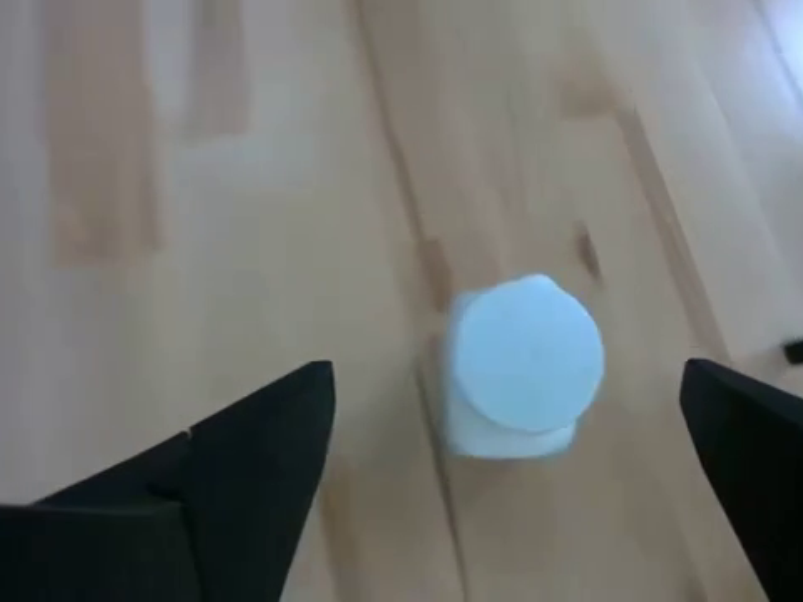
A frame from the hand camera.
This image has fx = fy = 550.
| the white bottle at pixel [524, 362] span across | 3.9 cm |
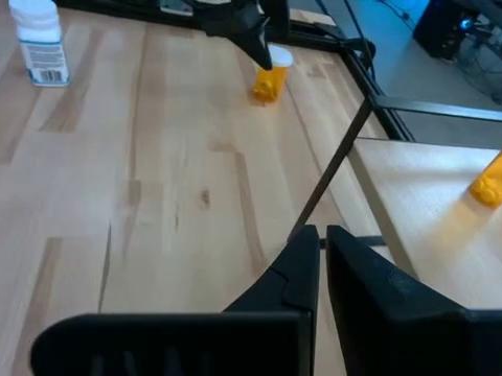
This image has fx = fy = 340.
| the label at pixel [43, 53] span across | 3.8 cm |
